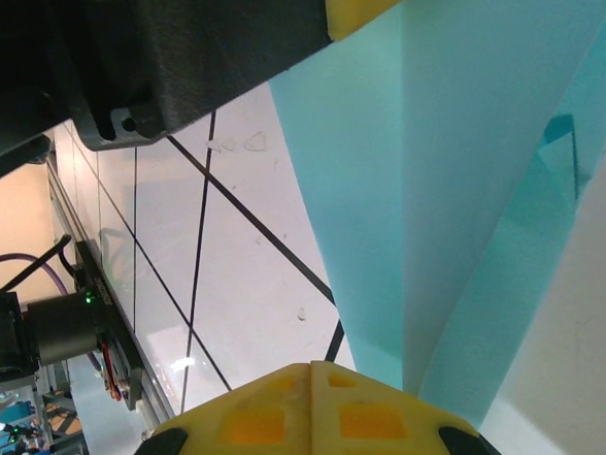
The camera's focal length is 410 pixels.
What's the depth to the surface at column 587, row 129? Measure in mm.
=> 71 mm
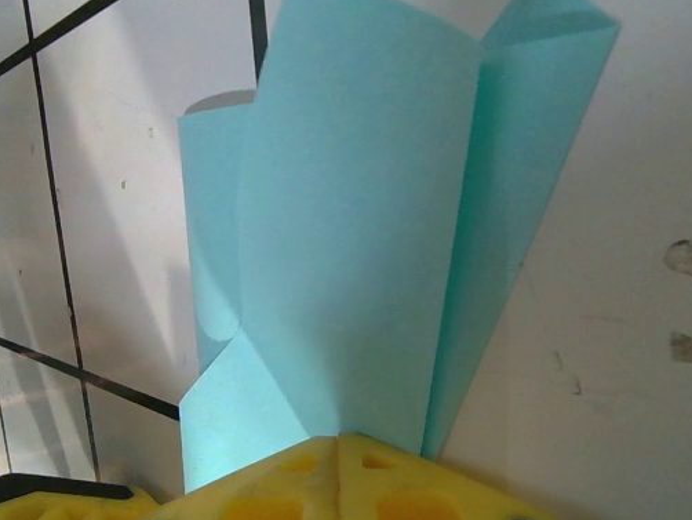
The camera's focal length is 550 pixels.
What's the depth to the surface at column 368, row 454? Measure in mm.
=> 82 mm
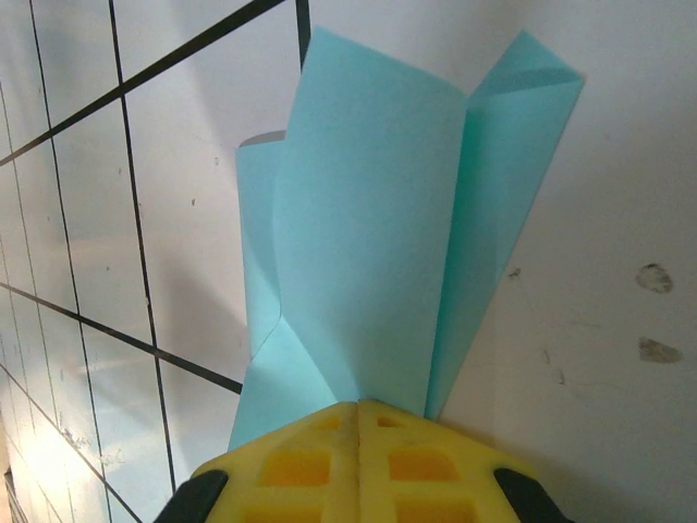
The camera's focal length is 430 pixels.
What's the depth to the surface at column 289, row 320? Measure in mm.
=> 105 mm
